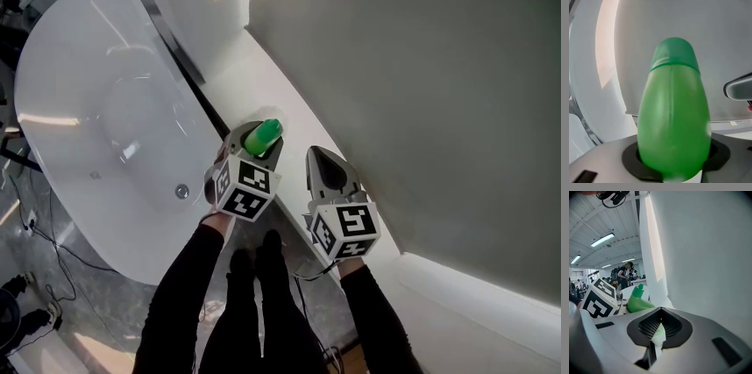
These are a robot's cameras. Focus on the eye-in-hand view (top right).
The point at [615, 59] is how far from the camera? -> 28.7 cm
Camera-to-point at [638, 86] range? -> 27.8 cm
How far off is the point at [619, 49] from the point at [648, 71]? -> 17.3 cm
Work out how far the point at [717, 44] is from the camera's viewpoint. -> 13.5 cm
